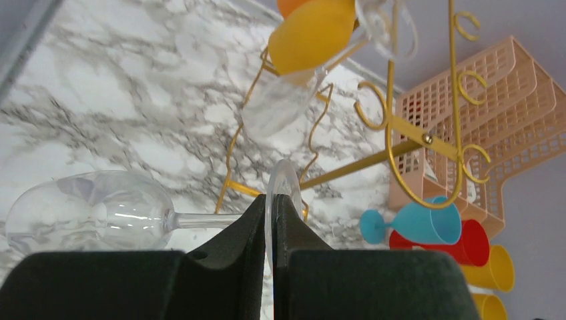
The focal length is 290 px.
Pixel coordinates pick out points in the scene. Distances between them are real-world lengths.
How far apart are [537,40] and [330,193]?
0.54 meters

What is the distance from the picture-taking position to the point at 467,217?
694 millimetres

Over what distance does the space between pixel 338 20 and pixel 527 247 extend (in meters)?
0.87

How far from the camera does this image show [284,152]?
555 mm

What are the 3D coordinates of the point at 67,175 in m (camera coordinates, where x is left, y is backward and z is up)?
(0.285, -0.374, -0.016)

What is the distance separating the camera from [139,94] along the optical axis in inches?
17.53

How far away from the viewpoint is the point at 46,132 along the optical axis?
373 millimetres

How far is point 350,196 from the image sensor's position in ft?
2.00

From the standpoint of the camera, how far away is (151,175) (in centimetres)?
42.4

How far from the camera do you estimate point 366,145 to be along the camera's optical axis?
0.67 metres

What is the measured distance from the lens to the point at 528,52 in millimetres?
574

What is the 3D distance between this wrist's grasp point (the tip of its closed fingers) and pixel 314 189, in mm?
424

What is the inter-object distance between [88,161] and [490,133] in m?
0.81

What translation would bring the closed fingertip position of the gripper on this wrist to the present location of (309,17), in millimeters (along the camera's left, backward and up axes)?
(-34, -170, 181)

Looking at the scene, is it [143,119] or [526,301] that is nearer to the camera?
[143,119]

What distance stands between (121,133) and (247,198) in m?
0.22

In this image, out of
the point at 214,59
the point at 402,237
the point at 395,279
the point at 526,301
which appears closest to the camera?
the point at 395,279

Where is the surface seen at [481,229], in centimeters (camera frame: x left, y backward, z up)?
(-36.5, -53.2, -12.2)

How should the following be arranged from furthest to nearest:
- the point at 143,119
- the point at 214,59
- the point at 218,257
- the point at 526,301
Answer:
1. the point at 526,301
2. the point at 214,59
3. the point at 143,119
4. the point at 218,257

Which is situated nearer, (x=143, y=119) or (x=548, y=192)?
(x=143, y=119)

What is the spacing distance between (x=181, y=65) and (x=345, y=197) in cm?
40.0

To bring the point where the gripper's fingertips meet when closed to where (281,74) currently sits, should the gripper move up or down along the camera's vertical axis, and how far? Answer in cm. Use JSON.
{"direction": "up", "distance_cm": 13.2}

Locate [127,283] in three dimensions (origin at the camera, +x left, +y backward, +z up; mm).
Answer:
(17, -31, -13)

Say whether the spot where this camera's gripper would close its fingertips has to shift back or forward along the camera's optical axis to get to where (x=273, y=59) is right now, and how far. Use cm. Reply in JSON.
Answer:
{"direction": "forward", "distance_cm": 23.3}

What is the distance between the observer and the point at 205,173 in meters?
0.47

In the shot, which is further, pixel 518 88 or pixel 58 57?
pixel 518 88

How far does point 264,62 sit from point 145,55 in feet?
0.70
